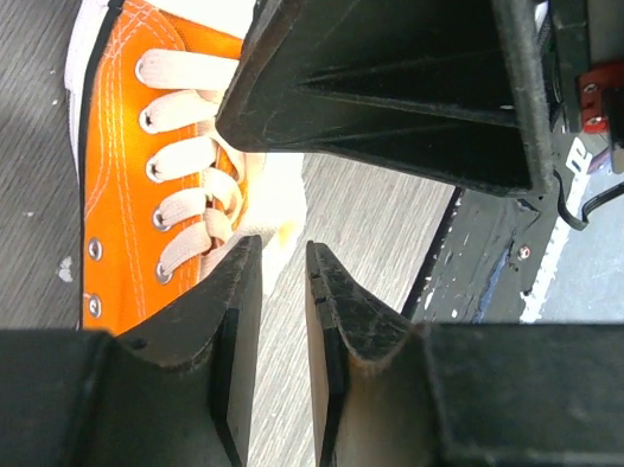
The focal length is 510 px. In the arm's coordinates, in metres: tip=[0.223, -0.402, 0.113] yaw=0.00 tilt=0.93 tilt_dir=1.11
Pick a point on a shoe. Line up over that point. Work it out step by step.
Shoe: at (179, 193)
Going straight down, the gripper lands at: (228, 230)
Error right in the image ≈ -0.017 m
Error up in the image ≈ 0.014 m
Image right, in the arm's axes = (cos(yaw), sin(yaw)) = (cos(0.00), sin(0.00)) = (1.000, 0.000)
Image up, in the arm's axes = (-sin(yaw), cos(yaw)) = (0.000, 1.000)
Move = error right * image right + error up * image up = -0.017 * (1.000, 0.000) + 0.014 * (0.000, 1.000) = (-0.017, 0.014) m
Goal = tip + move = (0.223, -0.402) + (-0.017, 0.014) = (0.206, -0.388) m
Distance to move = sqrt((-0.017)^2 + 0.014^2) = 0.022 m
Lined up before the move (within 0.02 m)? 0.022 >= 0.02, so no
